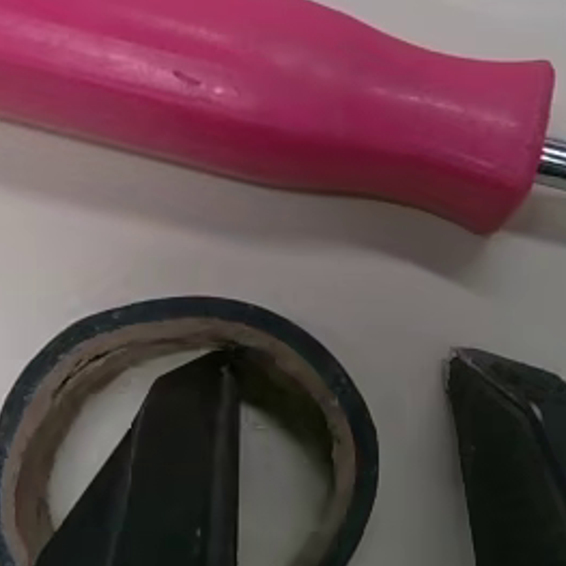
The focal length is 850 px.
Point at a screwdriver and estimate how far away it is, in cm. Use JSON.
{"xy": [143, 54], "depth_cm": 9.2}
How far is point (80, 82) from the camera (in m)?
0.093
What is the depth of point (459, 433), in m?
0.096
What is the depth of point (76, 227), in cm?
10.4
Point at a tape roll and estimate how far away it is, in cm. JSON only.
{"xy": [291, 375], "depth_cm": 9.6}
